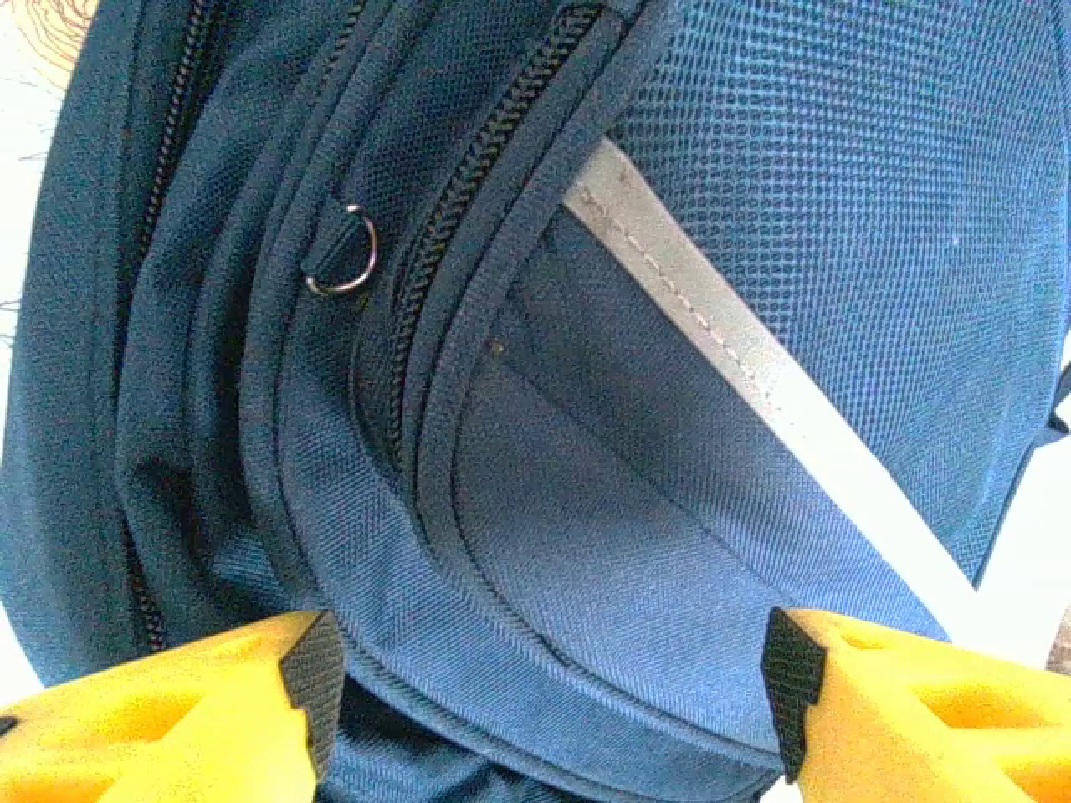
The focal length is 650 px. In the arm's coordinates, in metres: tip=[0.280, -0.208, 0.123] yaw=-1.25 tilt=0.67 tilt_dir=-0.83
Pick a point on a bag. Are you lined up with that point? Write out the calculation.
Bag: pixel (444, 425)
Going straight down, the gripper lands at: (469, 578)
Gap right in the image ≈ -0.004 m
Gap up in the image ≈ 0.029 m
Image right, in the arm's axes = (cos(yaw), sin(yaw)) = (cos(-1.25), sin(-1.25)) = (0.315, -0.949)
Image up, in the arm's axes = (-sin(yaw), cos(yaw)) = (0.949, 0.315)
Move = gap right * image right + gap up * image up = -0.004 * (0.315, -0.949) + 0.029 * (0.949, 0.315) = (0.026, 0.013) m
New position = tip + move = (0.280, -0.208) + (0.026, 0.013) = (0.306, -0.195) m
Length of the move = sqrt(0.026^2 + 0.013^2) = 0.029 m
Lined up (within 0.02 m)? 0.029 >= 0.02, so no
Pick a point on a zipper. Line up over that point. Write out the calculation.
Zipper: pixel (414, 283)
Going straight down, the gripper lands at: (469, 578)
Gap right in the image ≈ -0.008 m
Gap up in the image ≈ 0.051 m
Image right, in the arm's axes = (cos(yaw), sin(yaw)) = (cos(-1.25), sin(-1.25)) = (0.315, -0.949)
Image up, in the arm's axes = (-sin(yaw), cos(yaw)) = (0.949, 0.315)
Move = gap right * image right + gap up * image up = -0.008 * (0.315, -0.949) + 0.051 * (0.949, 0.315) = (0.046, 0.024) m
New position = tip + move = (0.280, -0.208) + (0.046, 0.024) = (0.326, -0.184) m
Length of the move = sqrt(0.046^2 + 0.024^2) = 0.052 m
Lined up to begin with (within 0.02 m)? 0.052 >= 0.02, so no
